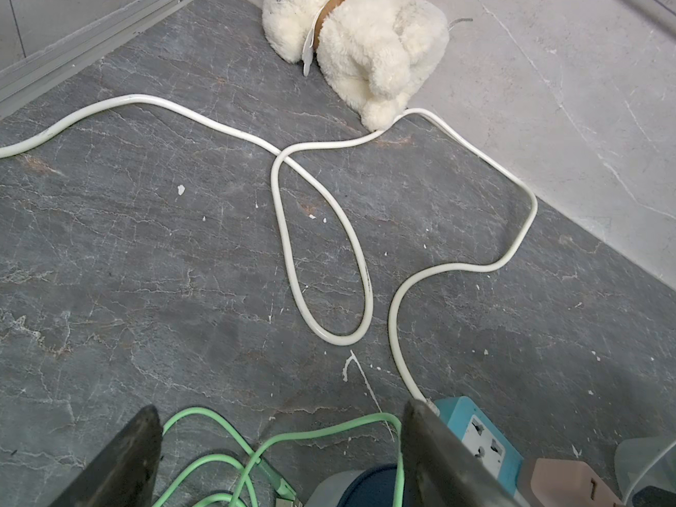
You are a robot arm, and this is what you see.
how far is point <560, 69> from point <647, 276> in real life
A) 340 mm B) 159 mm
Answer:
A) 340 mm
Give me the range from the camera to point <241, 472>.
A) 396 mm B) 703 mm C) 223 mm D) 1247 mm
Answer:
C) 223 mm
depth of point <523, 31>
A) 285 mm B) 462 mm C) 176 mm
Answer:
B) 462 mm
